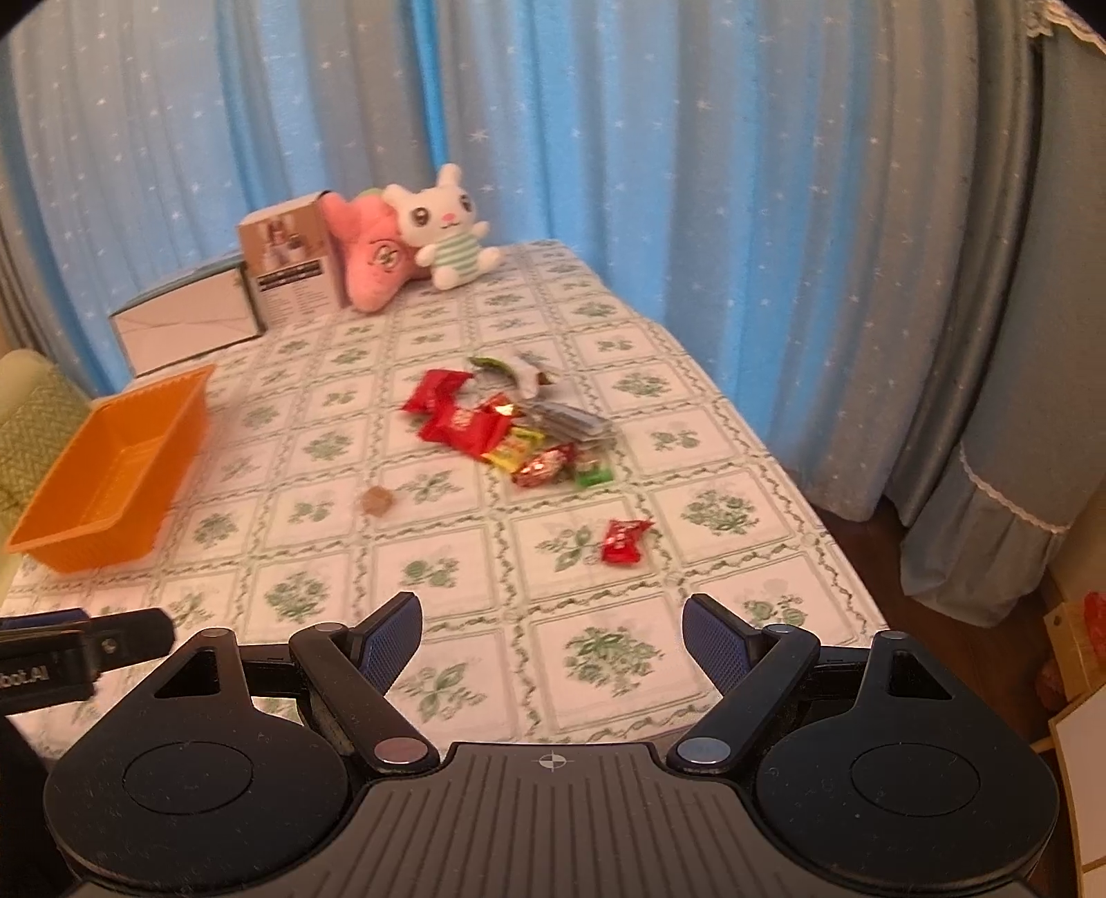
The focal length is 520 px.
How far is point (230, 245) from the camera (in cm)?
91.5
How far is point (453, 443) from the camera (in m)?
0.43
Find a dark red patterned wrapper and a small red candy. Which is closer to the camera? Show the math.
Dark red patterned wrapper: pixel (543, 469), depth ≈ 38.6 cm
Small red candy: pixel (620, 543), depth ≈ 32.5 cm
Comparison: 32.5 < 38.6
Closer: small red candy
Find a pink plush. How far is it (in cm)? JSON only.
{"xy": [366, 226], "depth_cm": 68.5}
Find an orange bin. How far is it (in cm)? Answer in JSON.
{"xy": [124, 434], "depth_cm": 50.3}
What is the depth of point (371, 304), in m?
0.68
